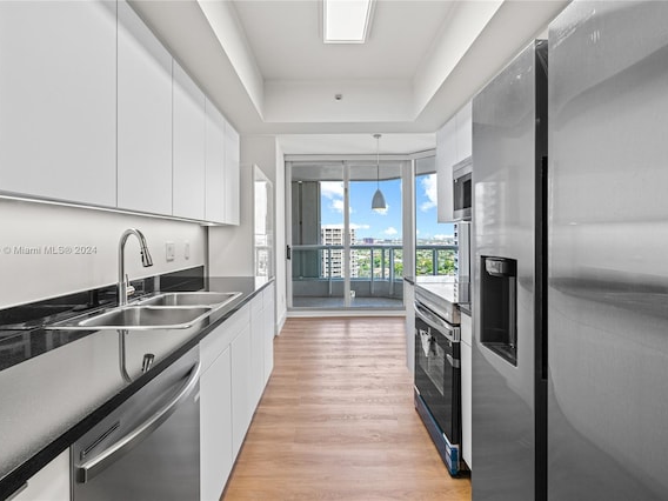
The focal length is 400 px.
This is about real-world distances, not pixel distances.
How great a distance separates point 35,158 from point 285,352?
3.57 metres

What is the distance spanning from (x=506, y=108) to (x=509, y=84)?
72 millimetres

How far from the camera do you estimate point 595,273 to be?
824mm

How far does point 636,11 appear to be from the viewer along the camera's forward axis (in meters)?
0.71

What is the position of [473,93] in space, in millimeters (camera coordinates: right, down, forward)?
(1123, -1268, 3242)

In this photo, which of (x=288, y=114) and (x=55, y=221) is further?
(x=288, y=114)

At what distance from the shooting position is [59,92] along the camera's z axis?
1.11 m

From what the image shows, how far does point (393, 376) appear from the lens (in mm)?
3488

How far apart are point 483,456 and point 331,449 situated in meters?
1.07

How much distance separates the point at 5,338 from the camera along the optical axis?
125 centimetres

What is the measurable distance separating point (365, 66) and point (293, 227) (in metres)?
3.17

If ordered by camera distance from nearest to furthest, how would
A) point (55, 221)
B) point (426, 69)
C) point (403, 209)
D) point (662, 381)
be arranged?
1. point (662, 381)
2. point (55, 221)
3. point (426, 69)
4. point (403, 209)

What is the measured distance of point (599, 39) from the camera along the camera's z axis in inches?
31.9

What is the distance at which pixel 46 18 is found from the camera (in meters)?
1.06

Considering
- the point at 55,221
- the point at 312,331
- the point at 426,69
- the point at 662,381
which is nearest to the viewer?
the point at 662,381

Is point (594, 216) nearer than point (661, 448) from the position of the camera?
No

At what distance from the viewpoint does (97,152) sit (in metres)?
1.29

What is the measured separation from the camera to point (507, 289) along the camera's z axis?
4.71ft

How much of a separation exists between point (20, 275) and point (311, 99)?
3.18 metres

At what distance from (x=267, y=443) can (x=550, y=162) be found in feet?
7.02

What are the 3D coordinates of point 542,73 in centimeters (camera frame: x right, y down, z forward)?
(56, -48, 108)

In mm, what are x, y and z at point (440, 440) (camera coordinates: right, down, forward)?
(587, 1049, 2214)

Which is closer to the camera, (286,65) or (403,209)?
(286,65)
